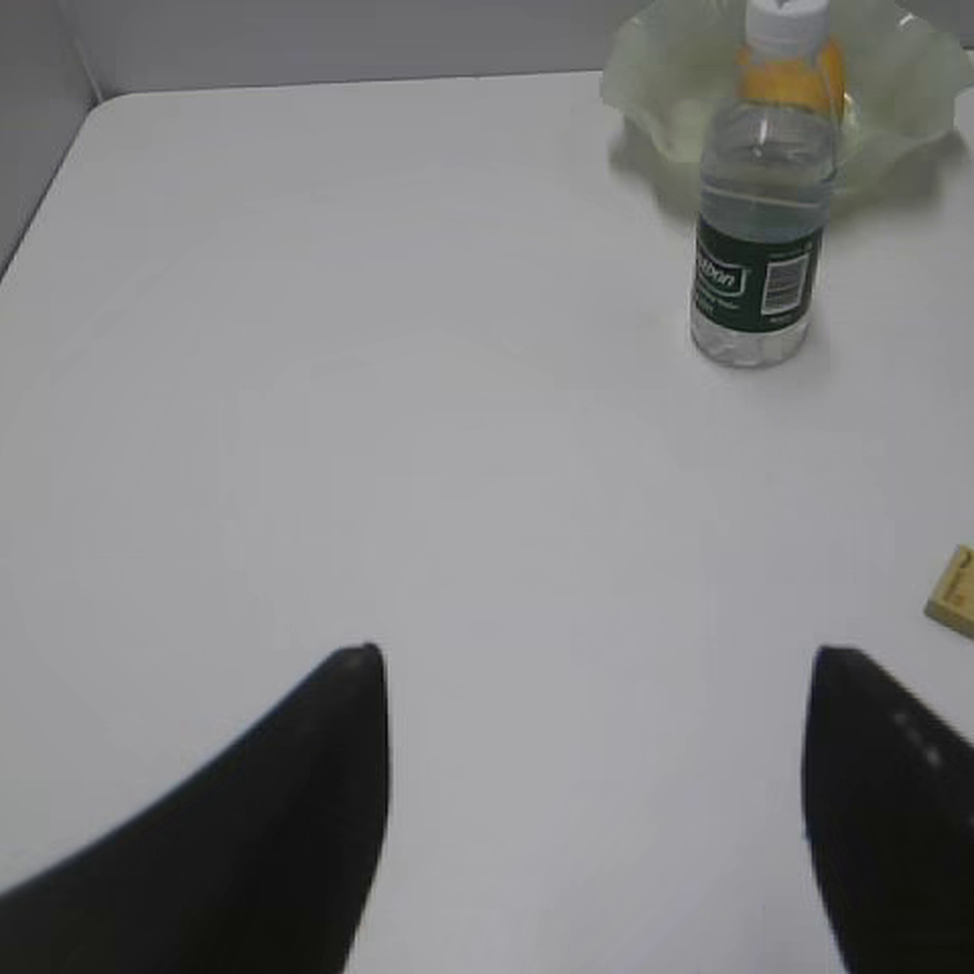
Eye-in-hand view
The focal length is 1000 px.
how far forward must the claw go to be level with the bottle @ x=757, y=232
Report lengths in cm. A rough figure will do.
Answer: 34
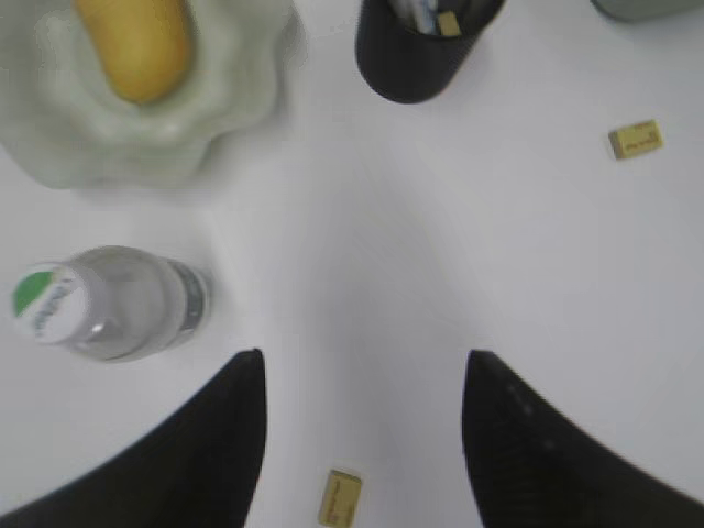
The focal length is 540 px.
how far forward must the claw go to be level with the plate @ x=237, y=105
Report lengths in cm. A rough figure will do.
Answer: 26
